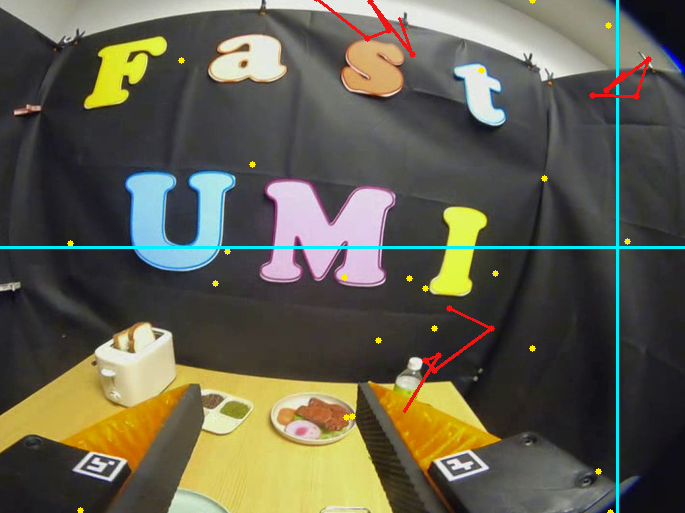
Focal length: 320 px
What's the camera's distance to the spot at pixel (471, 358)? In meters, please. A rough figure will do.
1.01 m
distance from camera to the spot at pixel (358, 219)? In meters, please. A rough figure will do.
0.87 m
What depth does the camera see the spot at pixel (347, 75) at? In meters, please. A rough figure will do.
0.80 m
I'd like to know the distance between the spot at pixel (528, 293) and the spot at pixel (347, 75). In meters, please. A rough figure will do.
0.98 m
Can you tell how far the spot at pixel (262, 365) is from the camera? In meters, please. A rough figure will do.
0.91 m
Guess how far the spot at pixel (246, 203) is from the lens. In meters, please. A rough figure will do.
0.82 m
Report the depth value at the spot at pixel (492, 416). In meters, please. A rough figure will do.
0.95 m
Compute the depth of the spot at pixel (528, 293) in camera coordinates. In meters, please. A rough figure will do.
0.95 m
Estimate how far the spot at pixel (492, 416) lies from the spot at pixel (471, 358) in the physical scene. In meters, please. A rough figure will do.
0.30 m
